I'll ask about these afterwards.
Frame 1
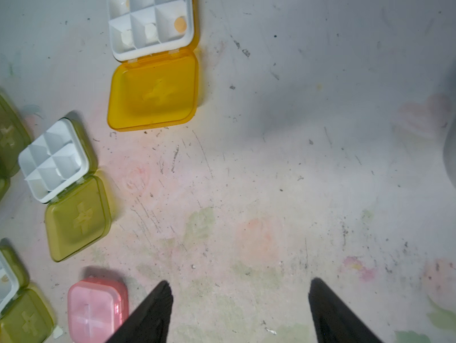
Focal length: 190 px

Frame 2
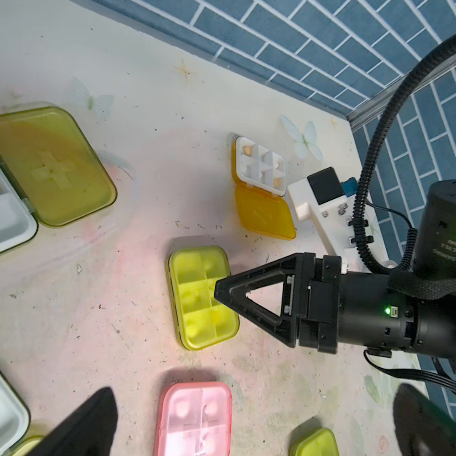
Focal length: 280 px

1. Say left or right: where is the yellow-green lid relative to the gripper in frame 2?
left
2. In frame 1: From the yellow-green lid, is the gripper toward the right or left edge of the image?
right
